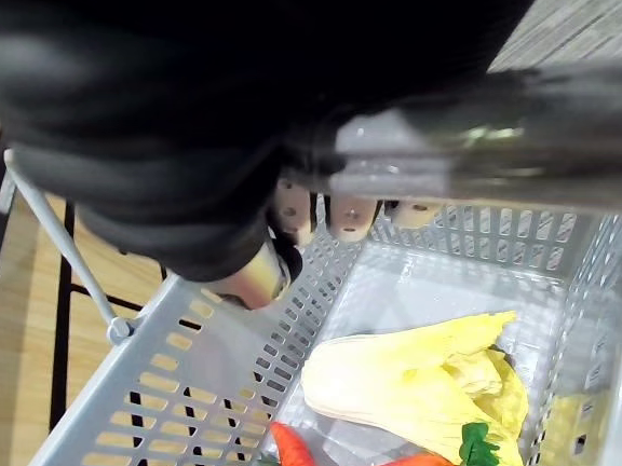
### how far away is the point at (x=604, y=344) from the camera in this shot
15.1 cm

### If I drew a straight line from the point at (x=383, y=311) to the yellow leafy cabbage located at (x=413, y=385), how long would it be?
8.4 cm

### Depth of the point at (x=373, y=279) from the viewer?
34.4 cm

